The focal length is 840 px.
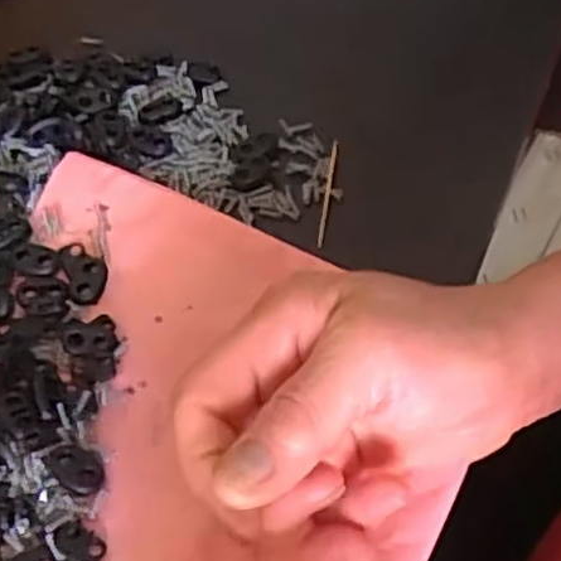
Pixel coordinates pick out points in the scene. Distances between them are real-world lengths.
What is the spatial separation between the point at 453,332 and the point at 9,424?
0.625 ft

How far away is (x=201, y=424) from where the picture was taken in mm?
266

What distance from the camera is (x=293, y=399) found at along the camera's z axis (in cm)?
25.3

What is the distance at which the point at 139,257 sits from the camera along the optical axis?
397 millimetres

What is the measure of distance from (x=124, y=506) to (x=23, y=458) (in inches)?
1.76

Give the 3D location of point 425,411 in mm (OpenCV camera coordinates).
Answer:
(46, 42, 262)

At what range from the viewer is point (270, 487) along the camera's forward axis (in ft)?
0.803

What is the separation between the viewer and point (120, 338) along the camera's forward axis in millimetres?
373

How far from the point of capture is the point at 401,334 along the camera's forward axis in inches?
9.96

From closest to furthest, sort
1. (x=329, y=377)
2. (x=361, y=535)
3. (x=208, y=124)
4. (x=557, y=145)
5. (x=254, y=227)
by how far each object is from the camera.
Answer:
(x=329, y=377)
(x=361, y=535)
(x=254, y=227)
(x=208, y=124)
(x=557, y=145)

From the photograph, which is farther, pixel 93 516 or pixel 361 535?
pixel 93 516

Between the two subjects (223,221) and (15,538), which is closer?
(15,538)

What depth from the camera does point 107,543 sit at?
325mm

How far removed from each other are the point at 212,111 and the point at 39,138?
8.7cm

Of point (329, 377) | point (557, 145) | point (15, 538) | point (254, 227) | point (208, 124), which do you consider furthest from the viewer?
point (557, 145)

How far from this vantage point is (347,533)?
284 millimetres

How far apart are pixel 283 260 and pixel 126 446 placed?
0.343ft

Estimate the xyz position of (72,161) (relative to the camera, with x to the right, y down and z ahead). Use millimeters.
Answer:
(-101, -58, 426)

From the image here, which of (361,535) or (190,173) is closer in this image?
(361,535)

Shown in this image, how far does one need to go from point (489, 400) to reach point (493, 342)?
0.067ft

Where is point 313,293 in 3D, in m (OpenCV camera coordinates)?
(0.011, 0.004, 0.270)

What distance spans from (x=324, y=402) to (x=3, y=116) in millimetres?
275

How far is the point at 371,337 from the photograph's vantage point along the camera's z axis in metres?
0.251
